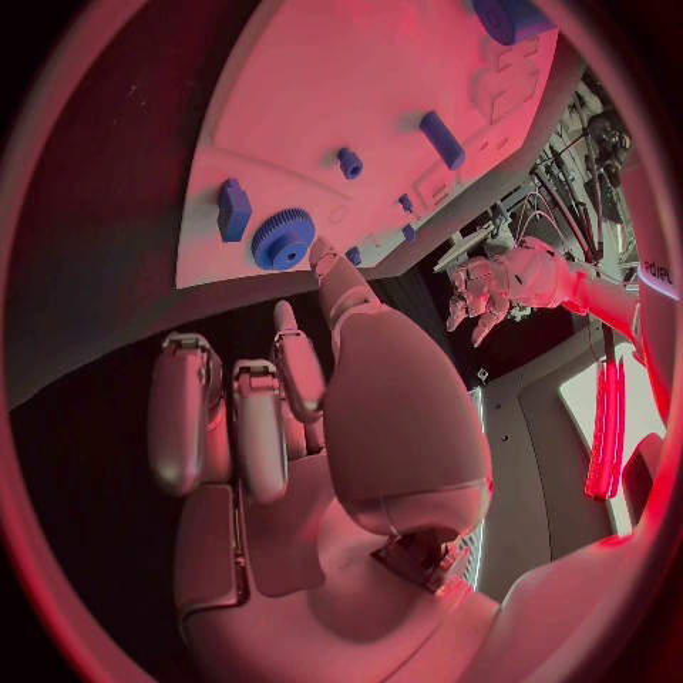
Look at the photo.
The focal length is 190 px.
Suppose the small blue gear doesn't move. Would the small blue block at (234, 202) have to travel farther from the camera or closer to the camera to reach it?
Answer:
farther
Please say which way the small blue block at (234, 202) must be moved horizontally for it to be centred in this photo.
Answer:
right
